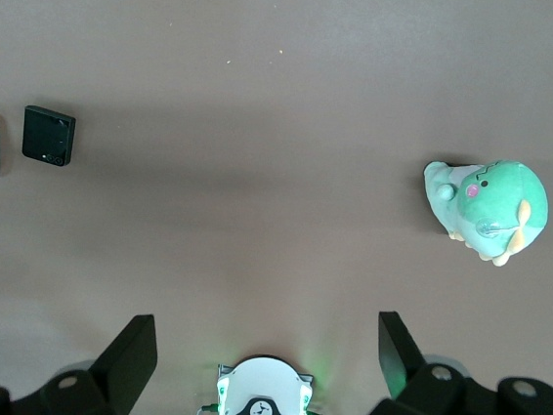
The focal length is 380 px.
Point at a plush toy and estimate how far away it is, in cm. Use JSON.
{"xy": [490, 207], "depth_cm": 45.5}
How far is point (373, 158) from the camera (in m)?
0.609
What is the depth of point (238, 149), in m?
0.610
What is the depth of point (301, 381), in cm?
73.8
